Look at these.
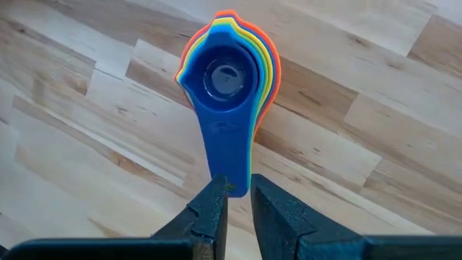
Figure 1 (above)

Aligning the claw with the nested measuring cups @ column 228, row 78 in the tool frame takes 0.0 inches to the left and 1.2 inches up.
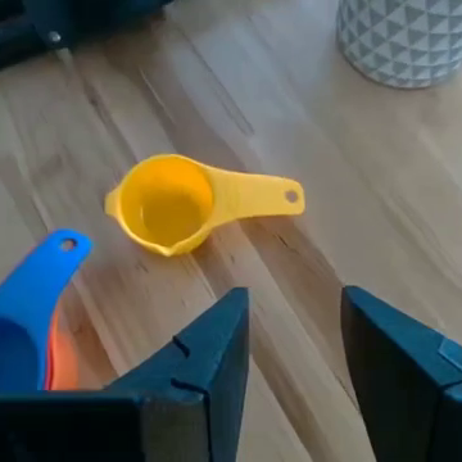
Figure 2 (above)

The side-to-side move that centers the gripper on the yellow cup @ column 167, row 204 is 3.4 inches to the left.
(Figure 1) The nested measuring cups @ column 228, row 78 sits 8.1 inches from the camera.
